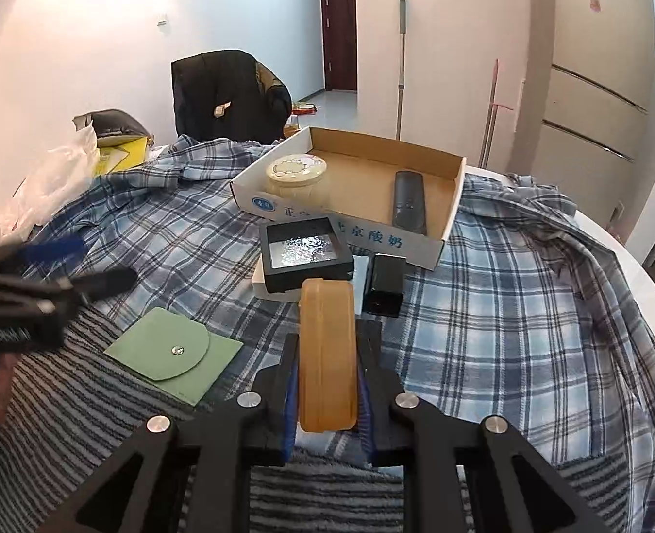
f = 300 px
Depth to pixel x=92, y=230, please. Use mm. 335 millimetres
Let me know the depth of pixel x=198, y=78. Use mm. 1202 millimetres
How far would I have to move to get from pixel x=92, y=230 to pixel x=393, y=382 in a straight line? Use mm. 450 millimetres
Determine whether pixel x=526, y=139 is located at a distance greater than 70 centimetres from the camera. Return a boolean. True
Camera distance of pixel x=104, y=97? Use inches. 46.2 inches
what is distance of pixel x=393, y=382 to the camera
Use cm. 8.5 centimetres
